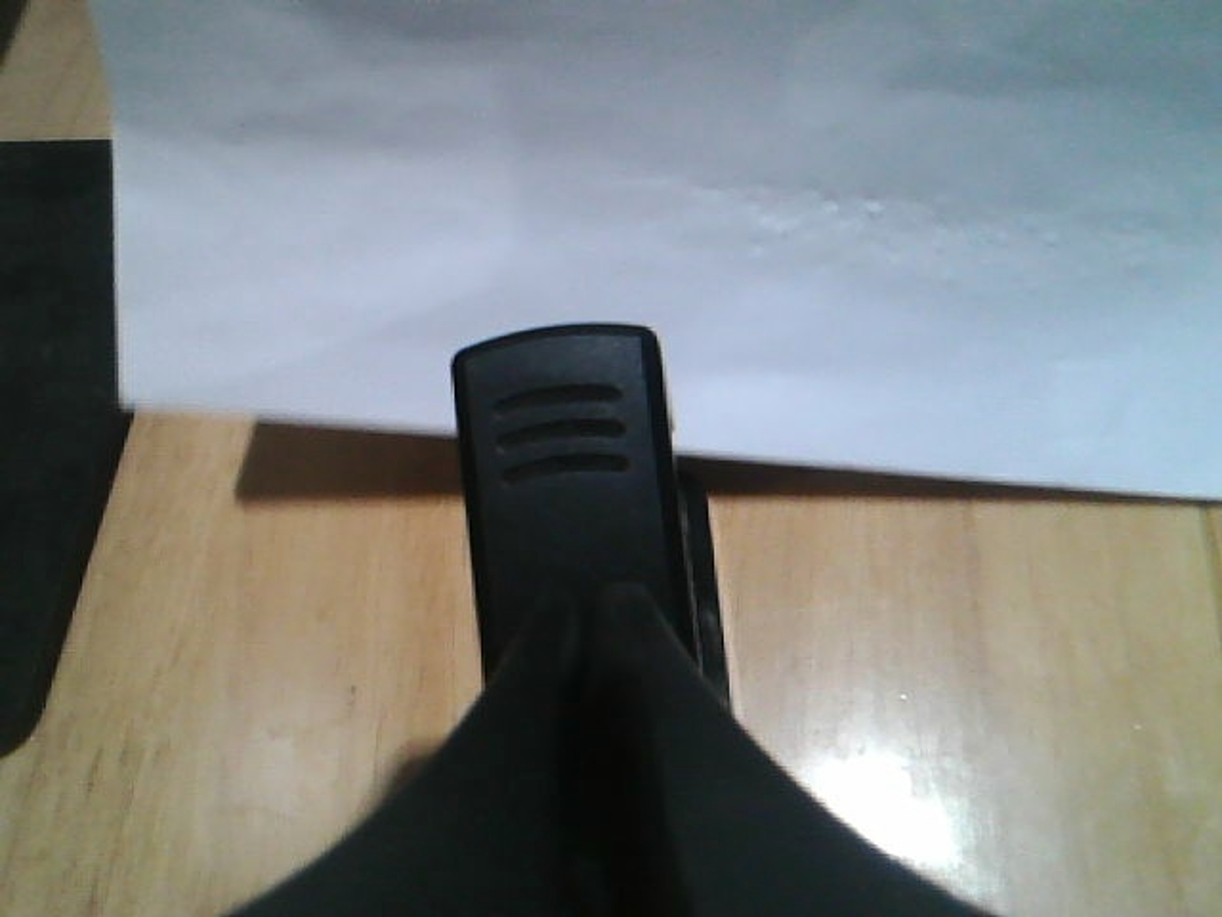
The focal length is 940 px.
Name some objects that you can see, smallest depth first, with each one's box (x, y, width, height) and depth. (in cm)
black plastic stapler: [453, 325, 276, 378], 13.9 cm
white paper sheet: [95, 0, 1127, 497], 22.4 cm

